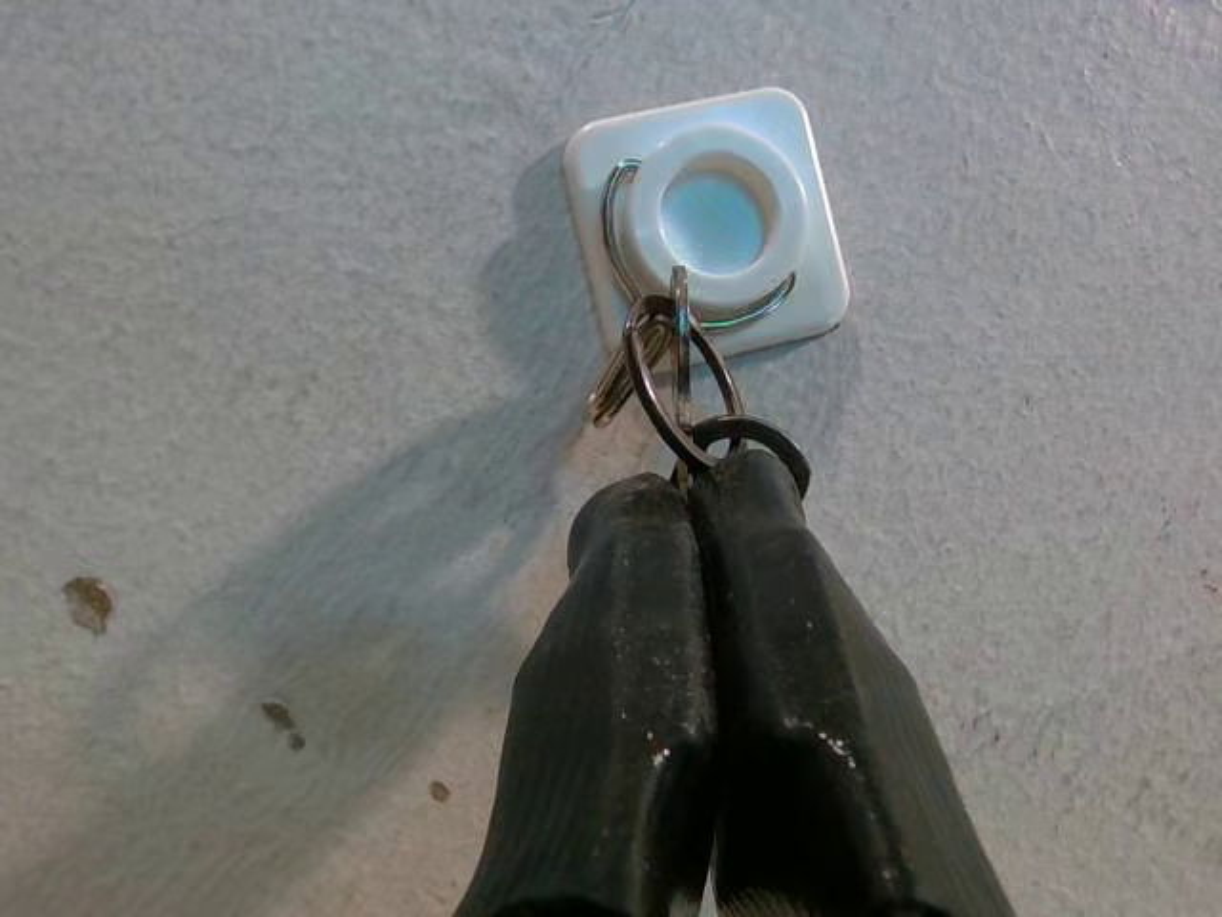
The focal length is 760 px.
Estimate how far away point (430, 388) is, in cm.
13.3
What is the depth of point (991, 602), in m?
0.14
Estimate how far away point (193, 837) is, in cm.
13.4
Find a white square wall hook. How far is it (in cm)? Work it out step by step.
Pixel: (718, 195)
Opposite edges: (675, 106), (734, 351)
Size in the image = sqrt((734 - 675)^2 + (351 - 106)^2) = 252 px
Actual size: about 4.4 cm
Depth = focal length * actual size / size in the image = 760 * 4.4 / 252 = 13.3 cm
